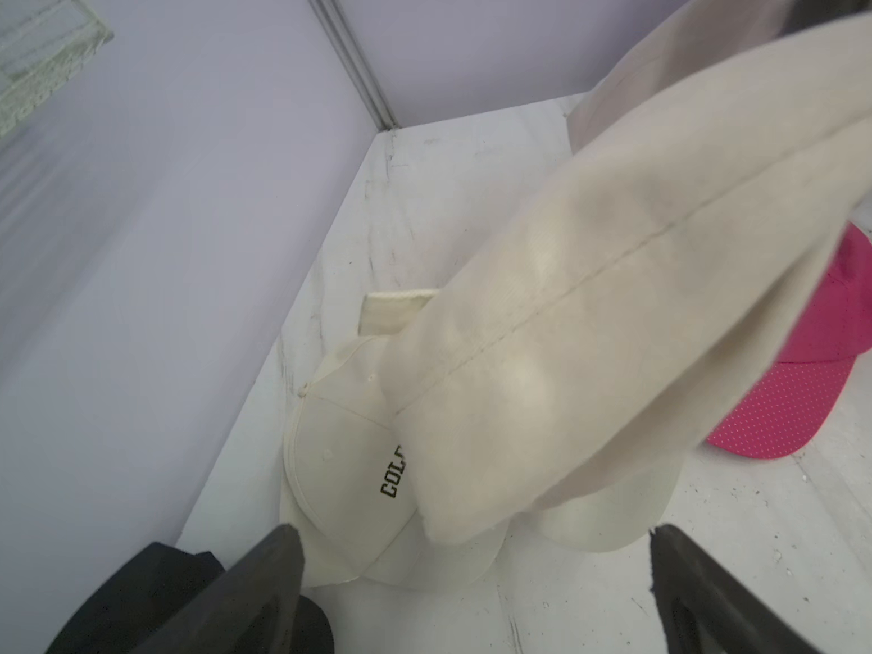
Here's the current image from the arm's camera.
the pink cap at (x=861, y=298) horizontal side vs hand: Right.
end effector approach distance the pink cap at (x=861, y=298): 20.2 cm.
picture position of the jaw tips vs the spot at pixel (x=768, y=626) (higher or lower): Higher.
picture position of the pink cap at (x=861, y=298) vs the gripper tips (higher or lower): Higher.
